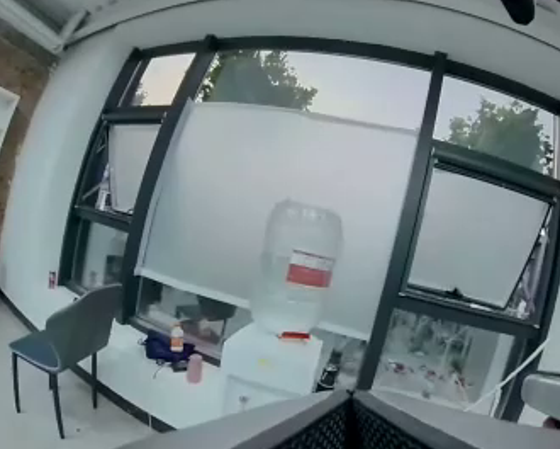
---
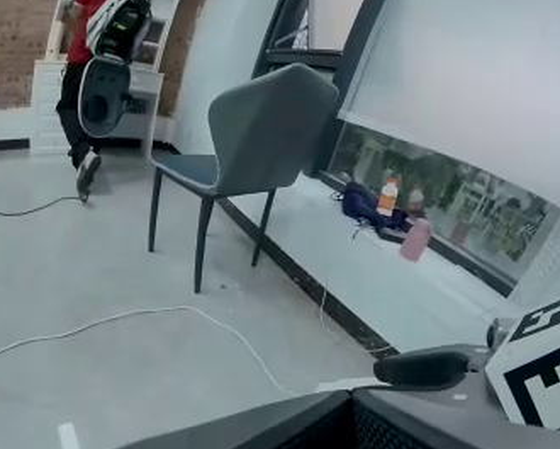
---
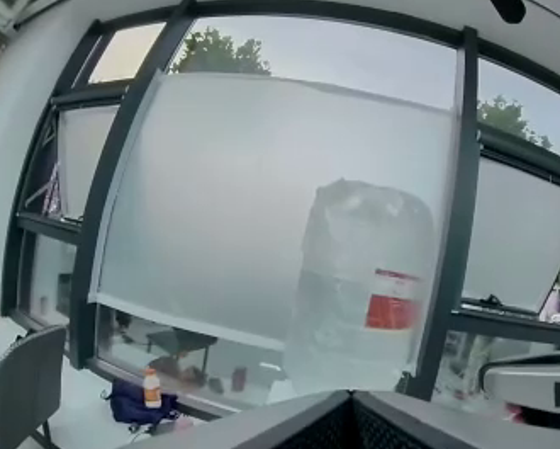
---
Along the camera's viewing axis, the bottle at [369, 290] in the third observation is 15in out.
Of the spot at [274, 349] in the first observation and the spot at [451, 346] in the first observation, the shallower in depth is the spot at [274, 349] in the first observation.
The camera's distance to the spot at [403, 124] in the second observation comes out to 43in.
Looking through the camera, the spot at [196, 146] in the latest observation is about 50in away.
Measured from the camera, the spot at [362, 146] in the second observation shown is 52in away.
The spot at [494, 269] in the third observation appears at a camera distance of 37in.
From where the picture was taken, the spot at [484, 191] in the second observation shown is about 32in away.
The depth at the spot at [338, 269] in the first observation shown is 53in.
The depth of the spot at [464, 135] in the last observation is 36in.
